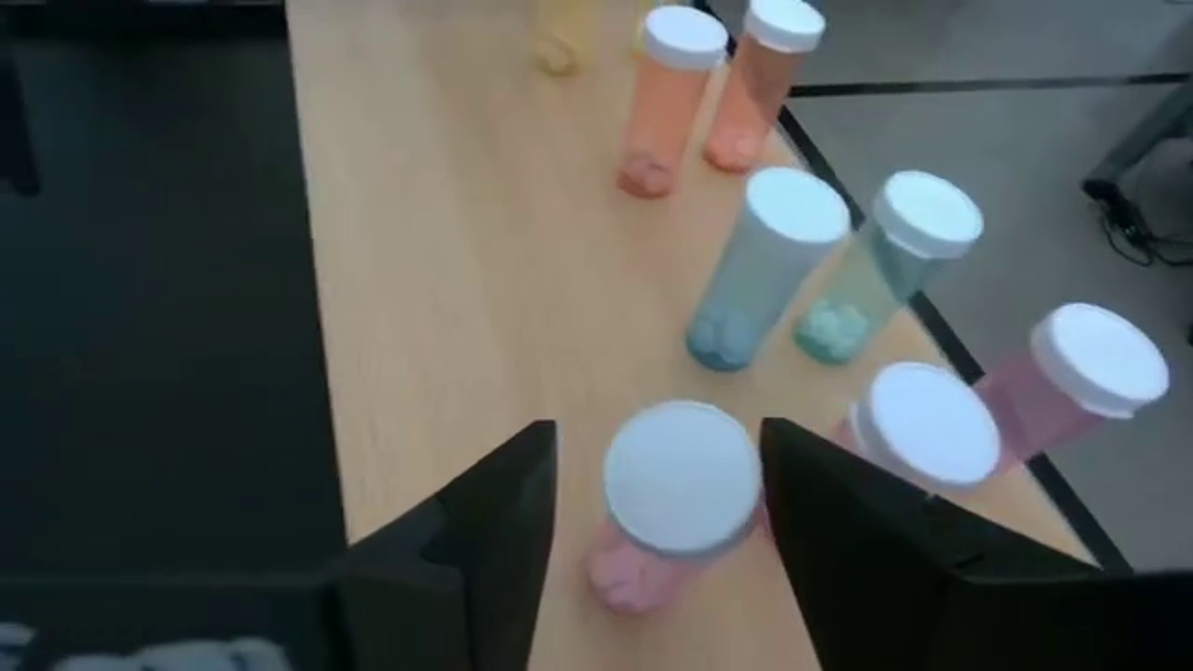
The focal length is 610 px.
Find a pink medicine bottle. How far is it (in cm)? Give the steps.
Location: (681, 457)
Edge pixels: (606, 497), (752, 523)
Apparent size = sqrt((752 - 606)^2 + (523 - 497)^2) = 148 px
Real size: about 2.4 cm
Depth = focal length * real size / apparent size = 610 * 2.4 / 148 = 9.9 cm
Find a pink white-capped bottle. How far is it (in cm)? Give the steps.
Location: (1087, 375)
Edge pixels: (1042, 322), (1087, 431)
Apparent size = sqrt((1087 - 1042)^2 + (431 - 322)^2) = 118 px
Real size: about 2.6 cm
Depth = focal length * real size / apparent size = 610 * 2.6 / 118 = 13.4 cm
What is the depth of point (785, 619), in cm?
15.2
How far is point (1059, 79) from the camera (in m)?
2.58
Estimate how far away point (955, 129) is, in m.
2.21
